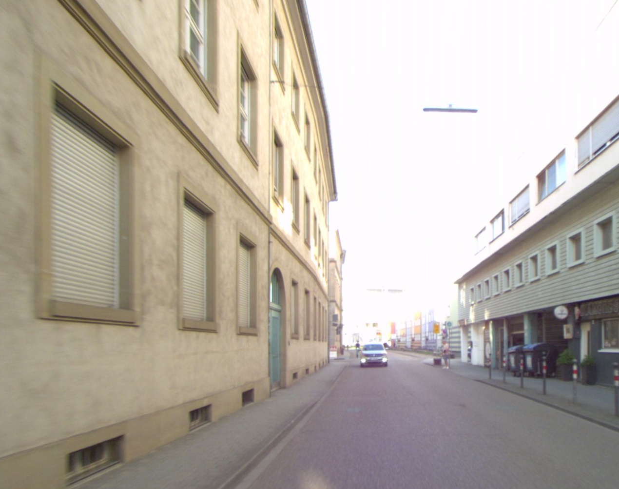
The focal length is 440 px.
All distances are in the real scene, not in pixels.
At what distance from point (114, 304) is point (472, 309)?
27.4 meters

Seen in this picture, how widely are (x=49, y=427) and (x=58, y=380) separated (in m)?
0.45

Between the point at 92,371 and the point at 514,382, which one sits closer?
the point at 92,371

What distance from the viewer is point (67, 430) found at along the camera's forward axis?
181 inches

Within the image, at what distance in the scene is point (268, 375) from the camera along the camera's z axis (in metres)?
12.2

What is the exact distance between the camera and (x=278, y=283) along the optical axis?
1528 centimetres

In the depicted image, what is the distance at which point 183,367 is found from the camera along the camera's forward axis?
723cm

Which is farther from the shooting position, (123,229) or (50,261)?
(123,229)

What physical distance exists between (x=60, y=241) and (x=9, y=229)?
84 centimetres

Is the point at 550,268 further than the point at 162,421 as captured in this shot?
Yes

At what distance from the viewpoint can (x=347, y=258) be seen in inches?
2597

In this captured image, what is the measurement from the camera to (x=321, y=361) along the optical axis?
24.9 meters

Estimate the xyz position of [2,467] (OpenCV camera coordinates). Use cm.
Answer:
(-251, 187, 386)

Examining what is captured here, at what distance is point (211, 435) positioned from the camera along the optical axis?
7.59 meters

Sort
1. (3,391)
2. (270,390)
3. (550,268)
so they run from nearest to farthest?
1. (3,391)
2. (270,390)
3. (550,268)

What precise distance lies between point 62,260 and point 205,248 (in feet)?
12.1

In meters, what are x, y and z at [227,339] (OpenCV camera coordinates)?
(-1.61, 1.97, 9.29)

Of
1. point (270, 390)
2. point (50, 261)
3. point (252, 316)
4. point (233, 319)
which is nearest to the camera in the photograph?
point (50, 261)

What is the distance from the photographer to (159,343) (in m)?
6.56

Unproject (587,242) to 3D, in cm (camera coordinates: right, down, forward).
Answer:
(931, -19, 1390)

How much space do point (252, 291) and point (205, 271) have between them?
2.79 m

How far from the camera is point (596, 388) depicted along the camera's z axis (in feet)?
41.4

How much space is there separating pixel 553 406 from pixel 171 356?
29.0ft
